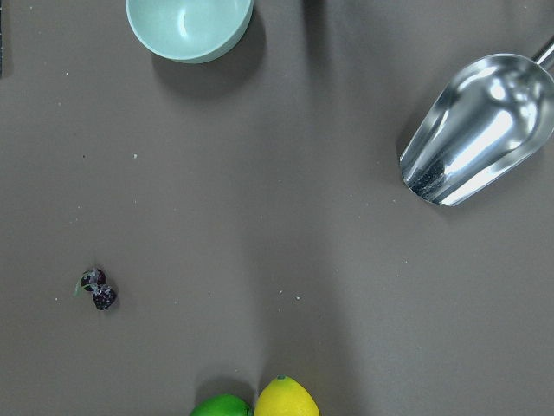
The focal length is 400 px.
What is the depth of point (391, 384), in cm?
40.8
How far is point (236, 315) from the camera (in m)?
0.440
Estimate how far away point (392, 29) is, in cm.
41.0
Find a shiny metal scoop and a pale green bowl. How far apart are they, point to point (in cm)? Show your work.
Shiny metal scoop: pixel (473, 130), depth ~ 37.1 cm
Pale green bowl: pixel (189, 26), depth ~ 44.7 cm
Gap across the image ~ 30.9 cm
Depth gap = 44.7 - 37.1 = 7.6 cm
Total distance = sqrt(gap across the image**2 + depth gap**2) = sqrt(30.9**2 + 7.6**2) = 31.8 cm
